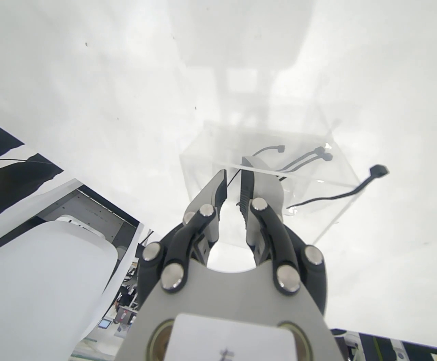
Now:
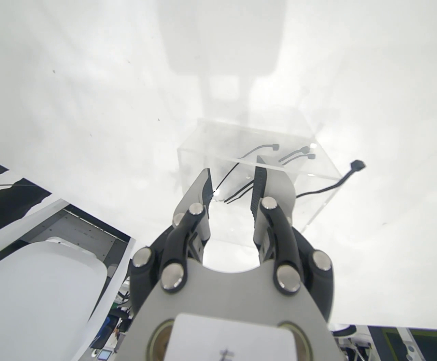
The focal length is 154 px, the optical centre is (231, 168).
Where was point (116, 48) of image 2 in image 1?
[161, 21]
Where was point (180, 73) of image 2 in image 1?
[230, 56]
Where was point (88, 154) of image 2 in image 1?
[112, 139]
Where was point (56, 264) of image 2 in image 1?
[69, 245]
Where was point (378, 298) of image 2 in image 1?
[391, 312]
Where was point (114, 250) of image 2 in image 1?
[122, 233]
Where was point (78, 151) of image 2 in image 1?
[102, 135]
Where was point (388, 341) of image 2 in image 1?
[376, 344]
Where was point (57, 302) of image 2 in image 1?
[69, 281]
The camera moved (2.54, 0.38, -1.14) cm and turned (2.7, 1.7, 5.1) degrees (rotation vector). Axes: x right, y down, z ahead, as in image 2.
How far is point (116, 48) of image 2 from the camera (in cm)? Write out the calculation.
Match in image 1: (161, 21)
Lens distortion: small
Corrected for the turn = (161, 21) rotated by (-2.7, -1.7, -5.1) degrees = (146, 39)
Parallax in x = 146 - 116 = 30 px
Pixels from centre = 146 - 231 = -85 px
Depth = (focal length * move right - pixels from centre * move ahead) / parallax = (154 * 2.54 - (-85) * (-1.14)) / 30 = (391.16 - 96.9) / 30 = 294.26 / 30 = 9.8 cm
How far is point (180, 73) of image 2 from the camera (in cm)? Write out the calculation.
Match in image 1: (230, 56)
Lens distortion: small
Corrected for the turn = (230, 56) rotated by (-2.7, -1.7, -5.1) degrees = (216, 67)
Parallax in x = 216 - 180 = 36 px
Pixels from centre = 216 - 231 = -15 px
Depth = (focal length * move right - pixels from centre * move ahead) / parallax = (154 * 2.54 - (-15) * (-1.14)) / 36 = (391.16 - 17.1) / 36 = 374.06 / 36 = 10.4 cm
